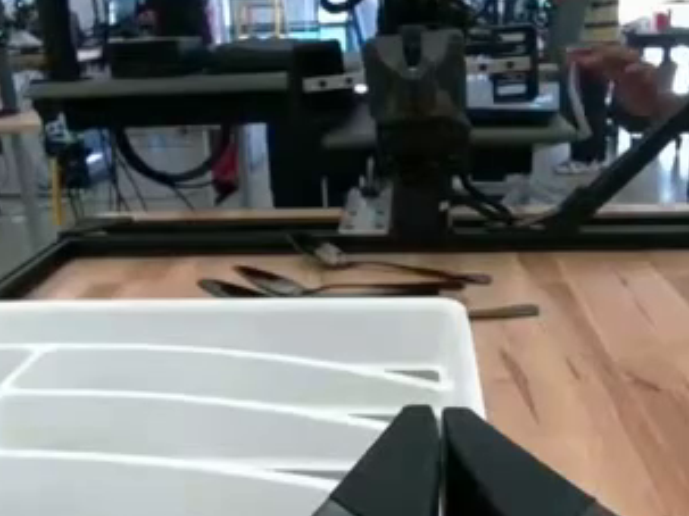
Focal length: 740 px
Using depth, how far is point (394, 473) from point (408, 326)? Roughly 39.2 centimetres in a straight line.
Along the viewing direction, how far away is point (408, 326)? Roughly 47.0 centimetres.
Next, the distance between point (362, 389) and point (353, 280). It comes to 24.3 centimetres.
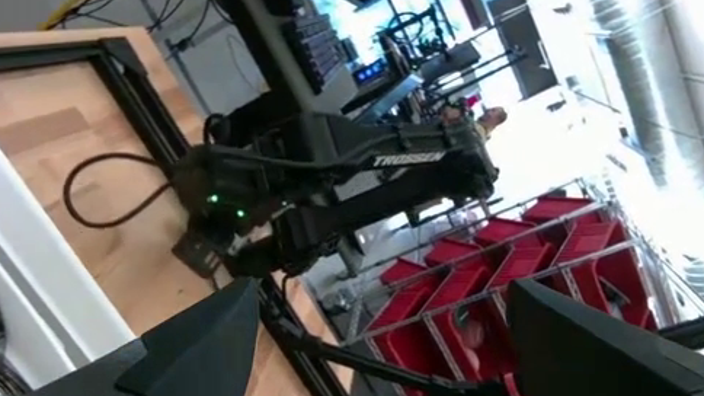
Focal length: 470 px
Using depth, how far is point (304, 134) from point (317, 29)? Roughly 74.9 centimetres in a straight line.
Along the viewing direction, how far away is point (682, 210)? Roughly 453.2 centimetres.
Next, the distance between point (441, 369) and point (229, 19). It comes to 218.9 centimetres.
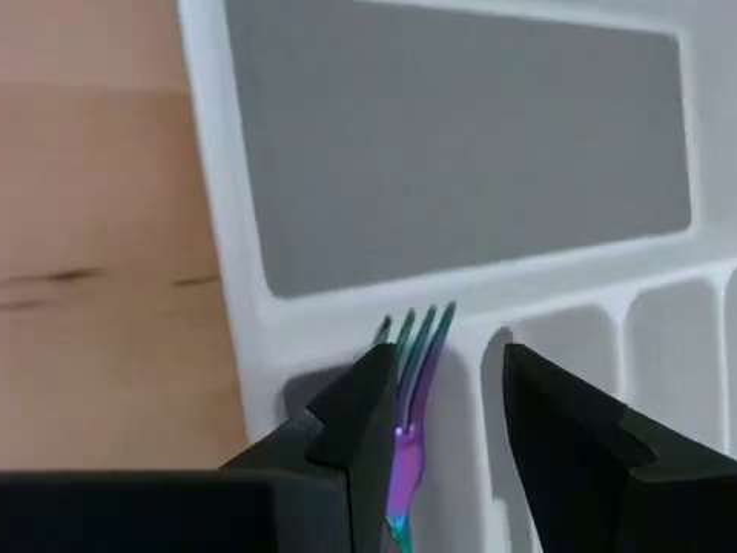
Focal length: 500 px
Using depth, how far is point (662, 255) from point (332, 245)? Roughly 15.1 centimetres in a straight line.
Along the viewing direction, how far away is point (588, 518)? Roughly 6.5 centimetres.
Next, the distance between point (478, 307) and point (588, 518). It comes to 10.7 centimetres.
